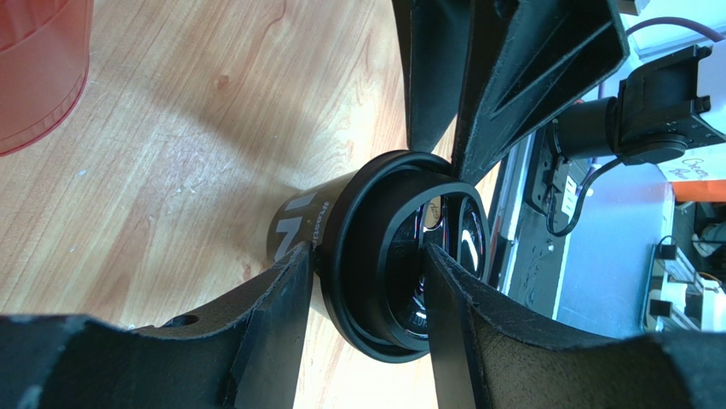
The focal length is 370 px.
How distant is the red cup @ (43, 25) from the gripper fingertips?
11.4cm
